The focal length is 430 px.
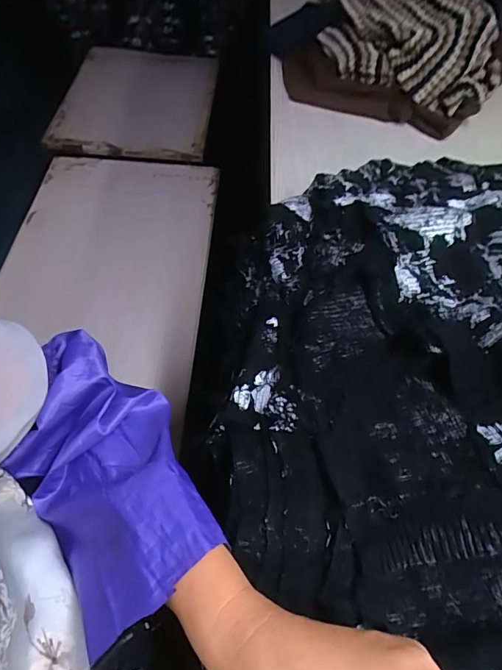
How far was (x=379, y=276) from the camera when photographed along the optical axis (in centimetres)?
33.1

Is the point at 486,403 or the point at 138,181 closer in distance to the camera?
the point at 486,403

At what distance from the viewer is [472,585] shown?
20.7 cm

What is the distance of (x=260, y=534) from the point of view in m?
0.25

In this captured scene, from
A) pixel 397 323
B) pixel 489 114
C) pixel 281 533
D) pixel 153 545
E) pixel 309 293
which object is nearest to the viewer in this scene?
pixel 153 545

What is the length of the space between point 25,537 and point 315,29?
76.3 centimetres

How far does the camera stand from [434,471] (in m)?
0.24

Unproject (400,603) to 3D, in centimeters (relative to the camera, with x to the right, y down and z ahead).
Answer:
(7.9, 14.3, 21.4)

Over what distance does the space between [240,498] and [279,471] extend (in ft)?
0.10

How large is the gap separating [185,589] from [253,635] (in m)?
0.04

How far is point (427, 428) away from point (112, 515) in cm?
19.2

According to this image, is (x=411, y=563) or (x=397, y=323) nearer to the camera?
(x=411, y=563)

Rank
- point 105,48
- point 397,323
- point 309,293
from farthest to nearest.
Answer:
point 105,48 > point 309,293 > point 397,323

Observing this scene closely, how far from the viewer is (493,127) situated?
0.69 m

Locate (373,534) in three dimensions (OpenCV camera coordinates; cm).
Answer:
(6.9, 11.4, 23.3)

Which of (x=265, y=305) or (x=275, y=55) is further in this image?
(x=275, y=55)

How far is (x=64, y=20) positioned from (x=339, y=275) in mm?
1563

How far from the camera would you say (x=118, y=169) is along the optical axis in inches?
41.19

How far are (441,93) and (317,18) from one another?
0.731ft

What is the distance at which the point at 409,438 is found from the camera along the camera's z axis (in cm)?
26.1

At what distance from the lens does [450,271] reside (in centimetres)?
33.0

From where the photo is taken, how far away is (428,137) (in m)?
0.63

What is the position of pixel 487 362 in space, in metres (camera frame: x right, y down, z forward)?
(0.140, 0.020, 0.267)
